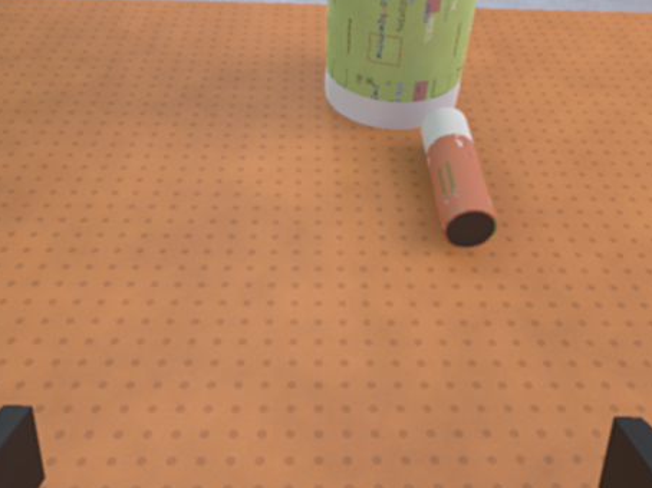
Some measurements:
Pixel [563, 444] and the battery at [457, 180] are 10.6 centimetres apart.
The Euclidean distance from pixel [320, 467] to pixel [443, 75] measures 19.1 centimetres.
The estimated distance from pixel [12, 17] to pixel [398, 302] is 30.5 centimetres.
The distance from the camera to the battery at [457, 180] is 24.4 centimetres.
